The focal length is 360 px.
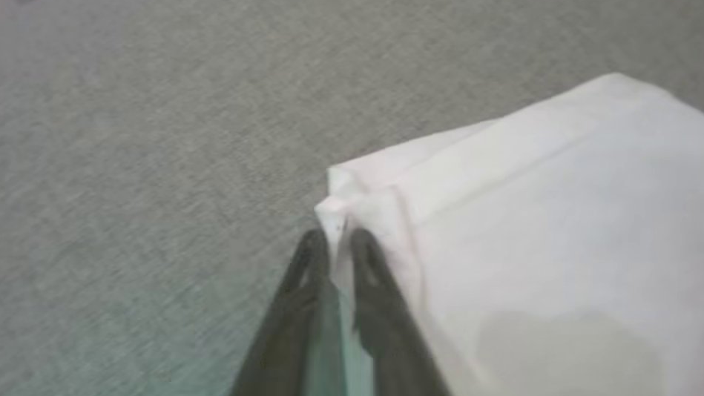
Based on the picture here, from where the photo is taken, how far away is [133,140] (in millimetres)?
106

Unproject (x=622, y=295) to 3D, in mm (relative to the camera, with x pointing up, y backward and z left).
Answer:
(-27, -99, -74)

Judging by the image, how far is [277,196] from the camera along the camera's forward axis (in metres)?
0.103

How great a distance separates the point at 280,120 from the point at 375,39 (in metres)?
0.043

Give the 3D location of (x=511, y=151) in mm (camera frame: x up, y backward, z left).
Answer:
(14, -112, -48)

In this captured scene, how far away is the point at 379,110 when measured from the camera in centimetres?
11.4

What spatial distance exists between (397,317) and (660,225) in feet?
0.291

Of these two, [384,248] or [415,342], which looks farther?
[384,248]

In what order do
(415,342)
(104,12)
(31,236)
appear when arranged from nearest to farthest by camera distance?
(415,342)
(31,236)
(104,12)

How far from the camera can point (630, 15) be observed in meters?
0.136

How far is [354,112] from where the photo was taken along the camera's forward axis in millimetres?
113

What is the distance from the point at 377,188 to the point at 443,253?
0.026 meters

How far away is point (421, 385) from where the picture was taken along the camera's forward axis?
0.195 feet

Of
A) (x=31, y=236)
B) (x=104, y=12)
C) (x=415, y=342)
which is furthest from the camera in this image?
(x=104, y=12)

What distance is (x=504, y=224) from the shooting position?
0.340 ft

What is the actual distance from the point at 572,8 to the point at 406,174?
0.093 metres

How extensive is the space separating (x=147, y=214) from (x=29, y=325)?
0.041 m

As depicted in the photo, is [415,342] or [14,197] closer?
[415,342]

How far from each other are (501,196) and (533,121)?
0.029 meters

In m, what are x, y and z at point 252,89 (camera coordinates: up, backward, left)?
(0.034, -0.113, 0.031)

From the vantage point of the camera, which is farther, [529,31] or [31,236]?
[529,31]

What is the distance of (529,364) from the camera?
9.3 cm

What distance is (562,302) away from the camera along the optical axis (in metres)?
0.098
